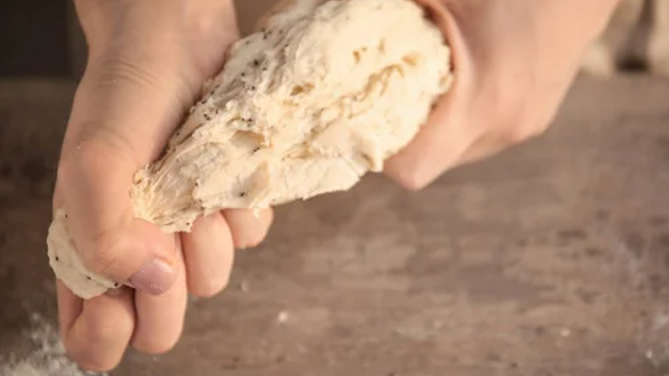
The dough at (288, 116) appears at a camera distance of 515 mm.
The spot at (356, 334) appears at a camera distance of 573 mm.
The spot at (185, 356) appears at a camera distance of 567 mm.
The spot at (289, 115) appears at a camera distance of 515 mm.
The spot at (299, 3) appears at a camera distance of 552 mm.
